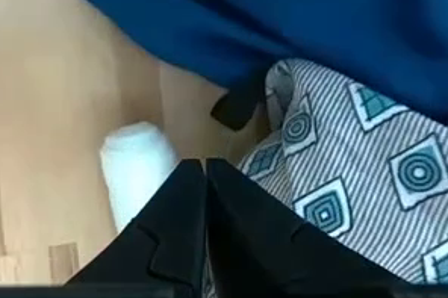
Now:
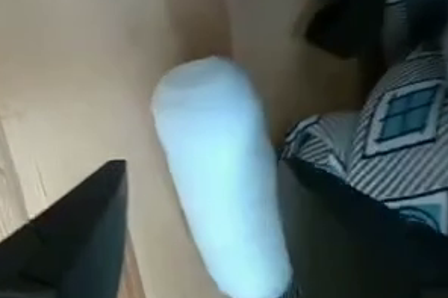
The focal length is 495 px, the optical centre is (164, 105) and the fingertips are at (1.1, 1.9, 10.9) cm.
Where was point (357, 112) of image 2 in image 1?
[241, 164]
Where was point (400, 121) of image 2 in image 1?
[258, 164]
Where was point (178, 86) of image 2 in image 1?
[119, 137]
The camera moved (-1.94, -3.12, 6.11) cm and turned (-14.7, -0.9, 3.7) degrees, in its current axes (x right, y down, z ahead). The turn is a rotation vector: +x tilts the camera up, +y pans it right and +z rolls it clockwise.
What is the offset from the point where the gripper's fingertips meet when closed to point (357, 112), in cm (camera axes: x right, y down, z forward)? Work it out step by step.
Match in image 1: (241, 164)
Lens distortion: small
With the camera's turn undone = (241, 164) rotated by (14.7, 0.9, -3.7) degrees = (249, 31)
Parallax in x = 249 - 357 = -108 px
Pixels from centre = 249 - 164 = 85 px
Depth = (focal length · move right - pixels from centre · move ahead) / parallax = (495 · (-1.94) - 85 · 6.11) / (-108) = (-960.3 - 519.35) / (-108) = -1479.65 / (-108) = 13.7 cm
Right of the camera = (x - centre x) · depth / focal length = (357 - 164) · 13.7 / 495 = 5.3 cm
Down from the camera = (y - centre y) · depth / focal length = (112 - 105) · 13.7 / 495 = 0.2 cm
From the fingertips = (right, down, depth) - fingertips = (5.3, 0.2, 13.7) - (1.1, 1.9, 10.9) = (4.2, -1.7, 2.8) cm
Between the fingers? no
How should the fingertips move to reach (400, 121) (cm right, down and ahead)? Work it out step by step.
Match in image 1: (258, 164)
Lens distortion: small
With the camera's turn undone = (258, 164) rotated by (14.7, 0.9, -3.7) degrees = (266, 30)
Parallax in x = 266 - 400 = -134 px
Pixels from centre = 266 - 164 = 102 px
Depth = (focal length · move right - pixels from centre · move ahead) / parallax = (495 · (-1.94) - 102 · 6.11) / (-134) = (-960.3 - 623.22) / (-134) = -1583.52 / (-134) = 11.8 cm
Right of the camera = (x - centre x) · depth / focal length = (400 - 164) · 11.8 / 495 = 5.6 cm
Down from the camera = (y - centre y) · depth / focal length = (121 - 105) · 11.8 / 495 = 0.4 cm
From the fingertips = (right, down, depth) - fingertips = (5.6, 0.4, 11.8) - (1.1, 1.9, 10.9) = (4.5, -1.5, 0.9) cm
Between the fingers? maybe
